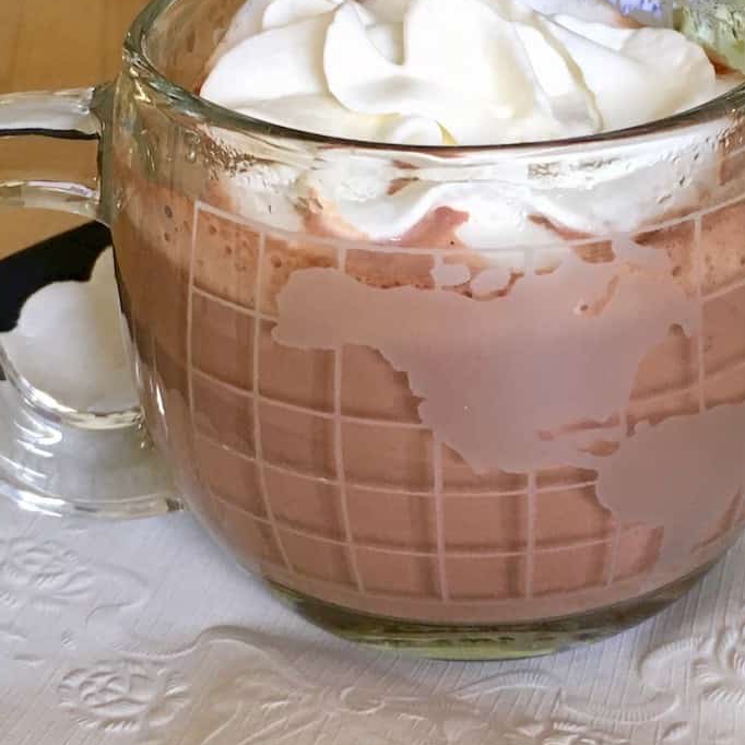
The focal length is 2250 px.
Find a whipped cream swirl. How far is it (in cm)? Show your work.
Position in the image: (451, 60)
Edges: (215, 57), (734, 80)
Size in pixels = sqrt((734 - 215)^2 + (80 - 57)^2) = 520 px
Real size: about 6.7 cm
Distance = focal length * real size / size in pixels = 2250 * 6.7 / 520 = 29.0 cm
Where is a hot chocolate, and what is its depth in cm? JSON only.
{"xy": [475, 307], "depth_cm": 26.6}
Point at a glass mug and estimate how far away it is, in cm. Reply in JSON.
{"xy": [423, 334], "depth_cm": 26.7}
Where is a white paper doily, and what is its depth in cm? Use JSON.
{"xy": [386, 734], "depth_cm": 28.2}
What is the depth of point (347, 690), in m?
0.292
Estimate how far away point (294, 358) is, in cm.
27.4
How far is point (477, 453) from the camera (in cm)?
27.4
